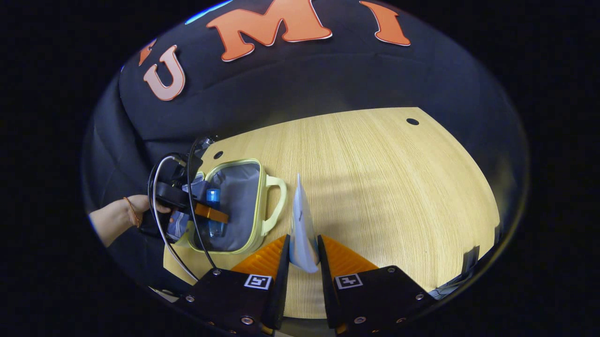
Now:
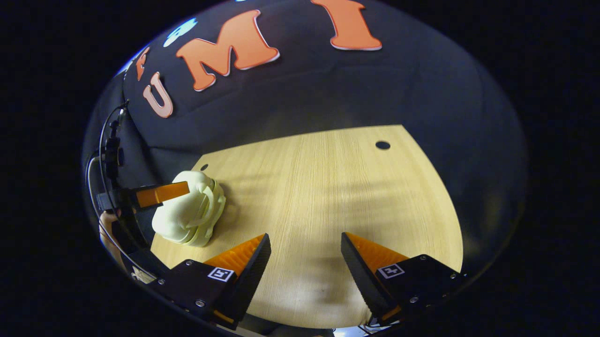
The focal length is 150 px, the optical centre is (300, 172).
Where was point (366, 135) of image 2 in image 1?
[395, 113]
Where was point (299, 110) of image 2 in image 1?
[338, 88]
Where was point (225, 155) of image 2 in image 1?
[245, 139]
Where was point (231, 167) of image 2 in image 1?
[259, 151]
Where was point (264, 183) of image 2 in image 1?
[318, 159]
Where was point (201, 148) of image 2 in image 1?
[212, 133]
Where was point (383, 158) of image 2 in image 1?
[418, 132]
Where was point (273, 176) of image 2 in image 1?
[326, 152]
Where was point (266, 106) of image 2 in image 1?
[305, 81]
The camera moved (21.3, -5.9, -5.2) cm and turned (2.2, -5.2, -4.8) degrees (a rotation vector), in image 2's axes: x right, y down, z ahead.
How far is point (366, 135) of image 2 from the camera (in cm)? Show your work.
Match in image 1: (395, 113)
Lens distortion: too large to triangulate
Depth by eye ≈ 52.1 cm
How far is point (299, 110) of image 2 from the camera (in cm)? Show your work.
Match in image 1: (338, 88)
Lens distortion: too large to triangulate
Depth by eye ≈ 50.6 cm
